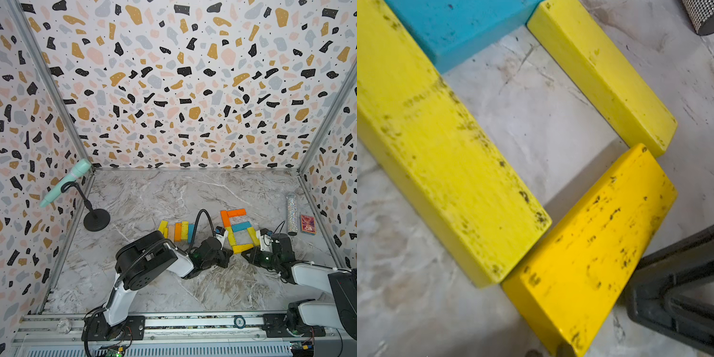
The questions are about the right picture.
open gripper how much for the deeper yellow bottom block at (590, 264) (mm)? 32 mm
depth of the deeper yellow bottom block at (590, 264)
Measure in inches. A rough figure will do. 4 in
